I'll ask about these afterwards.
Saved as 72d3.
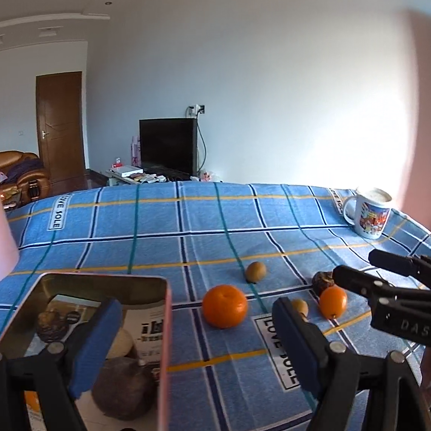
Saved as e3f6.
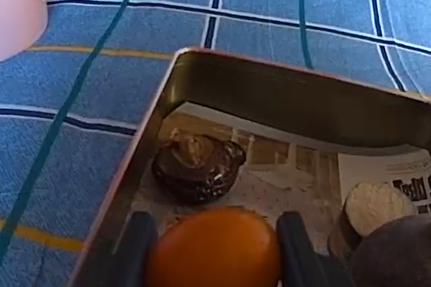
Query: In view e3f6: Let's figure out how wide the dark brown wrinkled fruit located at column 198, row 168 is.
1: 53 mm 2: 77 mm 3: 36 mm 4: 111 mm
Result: 3: 36 mm
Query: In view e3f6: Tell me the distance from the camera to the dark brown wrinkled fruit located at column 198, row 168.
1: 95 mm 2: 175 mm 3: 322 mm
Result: 2: 175 mm
